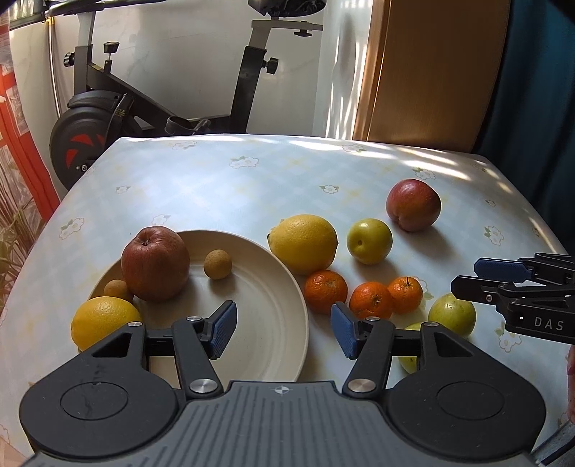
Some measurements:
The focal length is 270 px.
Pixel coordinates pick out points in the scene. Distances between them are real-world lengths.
Question: The point at (249, 445) to the point at (401, 147), how far?
Answer: 56.1 cm

Question: Which is the more faraway one, the point at (454, 139) or the point at (137, 362)?
Answer: the point at (454, 139)

Question: What depth would a depth sensor at the camera report for the point at (329, 348)?
Answer: 21.5 cm

